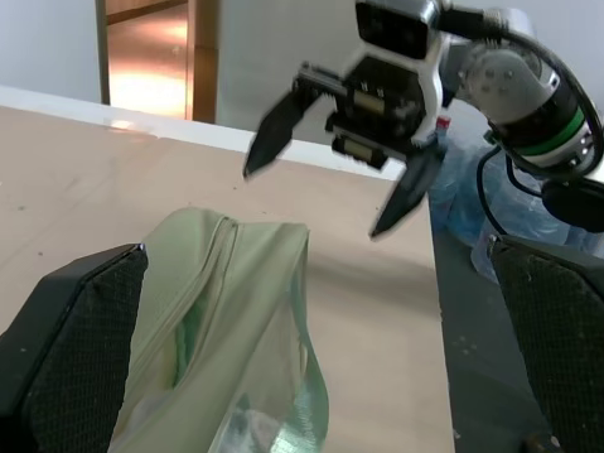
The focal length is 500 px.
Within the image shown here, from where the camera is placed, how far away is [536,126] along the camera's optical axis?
34.4cm

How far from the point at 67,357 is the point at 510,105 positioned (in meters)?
0.333

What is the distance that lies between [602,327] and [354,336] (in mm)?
335

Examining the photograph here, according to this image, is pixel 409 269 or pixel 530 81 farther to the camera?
pixel 409 269

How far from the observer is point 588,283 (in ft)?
0.243

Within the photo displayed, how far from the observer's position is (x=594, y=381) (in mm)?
71

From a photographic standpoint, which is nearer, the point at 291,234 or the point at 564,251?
the point at 564,251

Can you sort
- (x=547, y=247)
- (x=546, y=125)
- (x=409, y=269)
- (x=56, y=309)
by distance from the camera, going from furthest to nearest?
1. (x=409, y=269)
2. (x=546, y=125)
3. (x=547, y=247)
4. (x=56, y=309)

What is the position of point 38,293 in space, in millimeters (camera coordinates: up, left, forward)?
(-10, 40, 73)

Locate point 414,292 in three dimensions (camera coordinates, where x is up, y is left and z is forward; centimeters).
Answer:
(-6.0, -10.4, 45.8)

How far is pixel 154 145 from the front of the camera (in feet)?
2.209

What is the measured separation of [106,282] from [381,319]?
35.9 cm

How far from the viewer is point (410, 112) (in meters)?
0.304

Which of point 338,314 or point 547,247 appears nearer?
point 547,247

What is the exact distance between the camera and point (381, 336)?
40.2 cm

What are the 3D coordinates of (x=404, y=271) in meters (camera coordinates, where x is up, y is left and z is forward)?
(-0.044, -0.100, 0.484)

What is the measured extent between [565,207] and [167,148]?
48.9cm

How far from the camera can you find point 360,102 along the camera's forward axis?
1.015 ft

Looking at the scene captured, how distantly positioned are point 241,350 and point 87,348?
0.163m

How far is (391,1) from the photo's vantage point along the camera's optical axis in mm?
244

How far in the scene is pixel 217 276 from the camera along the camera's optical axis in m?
0.244

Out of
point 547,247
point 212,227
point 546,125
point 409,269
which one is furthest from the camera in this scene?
point 409,269

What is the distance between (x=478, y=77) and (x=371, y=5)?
0.362ft
